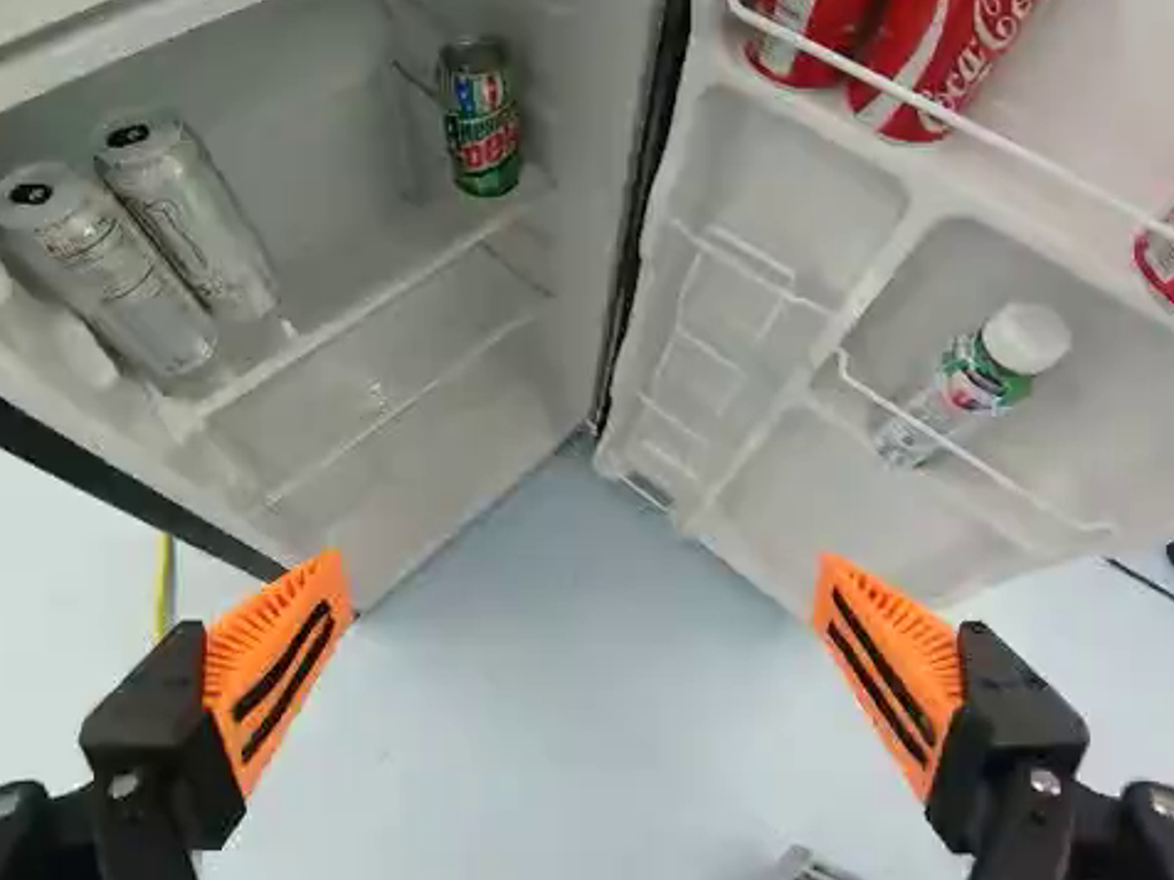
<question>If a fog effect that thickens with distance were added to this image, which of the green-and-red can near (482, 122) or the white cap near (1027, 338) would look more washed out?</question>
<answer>the green-and-red can</answer>
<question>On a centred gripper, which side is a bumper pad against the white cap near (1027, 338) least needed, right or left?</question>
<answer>left</answer>
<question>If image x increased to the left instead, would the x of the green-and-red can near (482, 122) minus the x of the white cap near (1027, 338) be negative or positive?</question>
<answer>positive</answer>
